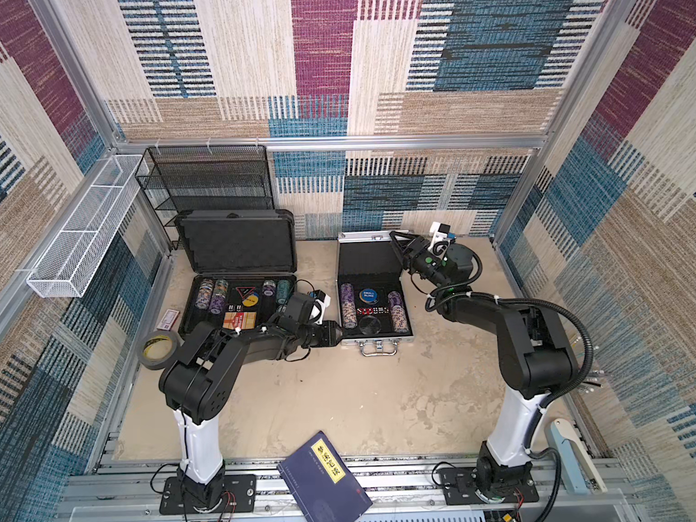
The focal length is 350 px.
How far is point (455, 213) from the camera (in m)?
1.195
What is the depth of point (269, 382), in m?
0.913
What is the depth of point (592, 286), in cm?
84.0
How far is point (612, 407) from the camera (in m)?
0.798
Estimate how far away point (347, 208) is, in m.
1.166
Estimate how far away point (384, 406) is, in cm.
87.1
